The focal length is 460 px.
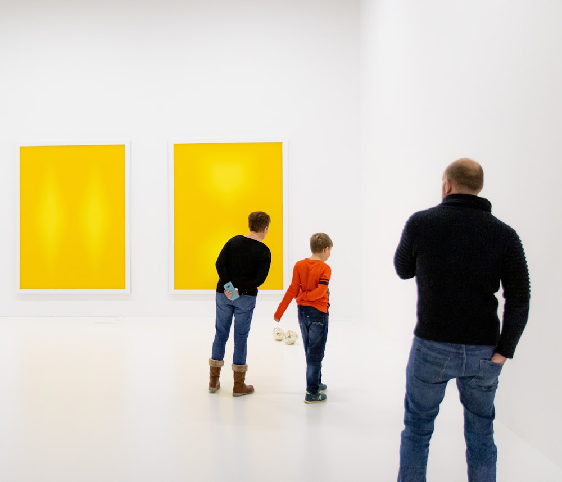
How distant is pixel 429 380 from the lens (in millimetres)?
1639

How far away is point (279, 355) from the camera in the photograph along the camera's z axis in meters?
4.31

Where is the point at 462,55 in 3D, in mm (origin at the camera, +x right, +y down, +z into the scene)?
(1281, -1309, 3232)

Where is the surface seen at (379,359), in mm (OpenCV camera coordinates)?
(904, 1084, 4203)

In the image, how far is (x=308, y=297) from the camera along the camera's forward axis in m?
2.86

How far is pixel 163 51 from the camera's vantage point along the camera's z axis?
21.0 ft

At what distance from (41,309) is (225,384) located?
13.6 feet

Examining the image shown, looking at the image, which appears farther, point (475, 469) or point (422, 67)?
point (422, 67)

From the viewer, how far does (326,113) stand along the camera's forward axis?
249 inches

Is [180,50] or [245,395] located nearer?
[245,395]

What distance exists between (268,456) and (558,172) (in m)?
1.96

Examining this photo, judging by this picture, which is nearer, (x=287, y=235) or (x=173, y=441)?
(x=173, y=441)

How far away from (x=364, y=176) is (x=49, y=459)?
4.89 meters

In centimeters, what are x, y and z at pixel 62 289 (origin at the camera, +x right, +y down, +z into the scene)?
(-301, 66, 632)

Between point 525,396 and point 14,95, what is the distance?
7.07m

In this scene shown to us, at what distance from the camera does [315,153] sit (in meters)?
6.32

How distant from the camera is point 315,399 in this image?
3.03 metres

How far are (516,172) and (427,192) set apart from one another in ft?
4.33

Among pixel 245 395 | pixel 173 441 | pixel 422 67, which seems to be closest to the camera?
pixel 173 441

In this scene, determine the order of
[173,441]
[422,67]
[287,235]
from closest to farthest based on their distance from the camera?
1. [173,441]
2. [422,67]
3. [287,235]

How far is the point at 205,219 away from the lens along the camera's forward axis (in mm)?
6266

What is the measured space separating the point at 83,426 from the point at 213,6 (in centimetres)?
574

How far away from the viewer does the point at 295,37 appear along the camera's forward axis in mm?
6352
